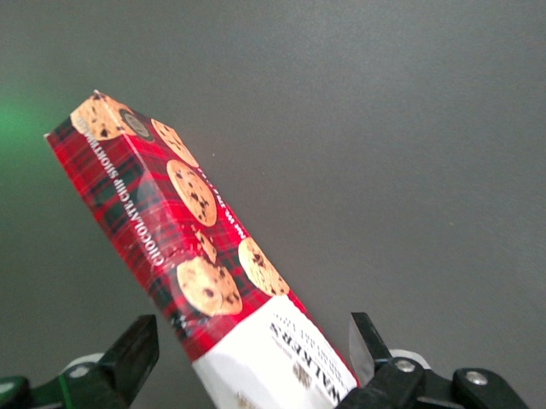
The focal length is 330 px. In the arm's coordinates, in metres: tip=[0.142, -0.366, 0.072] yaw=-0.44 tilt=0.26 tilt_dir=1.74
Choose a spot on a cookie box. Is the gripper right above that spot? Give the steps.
Cookie box: pixel (257, 349)
Where the gripper would land: (250, 314)
Error right in the image ~ 0.006 m
Error up in the image ~ -0.013 m
Image right, in the arm's axes = (cos(yaw), sin(yaw)) = (cos(-0.44), sin(-0.44)) = (0.905, -0.426)
Image up, in the arm's axes = (-sin(yaw), cos(yaw)) = (0.426, 0.905)
Move = error right * image right + error up * image up = 0.006 * (0.905, -0.426) + (-0.013) * (0.426, 0.905) = (0.000, -0.014) m
Goal = tip + move = (0.142, -0.366) + (0.000, -0.014) = (0.142, -0.380) m
Distance to move = sqrt(0.000**2 + (-0.014)**2) = 0.014 m
Lined up (within 0.02 m)? 0.014 < 0.02, so yes
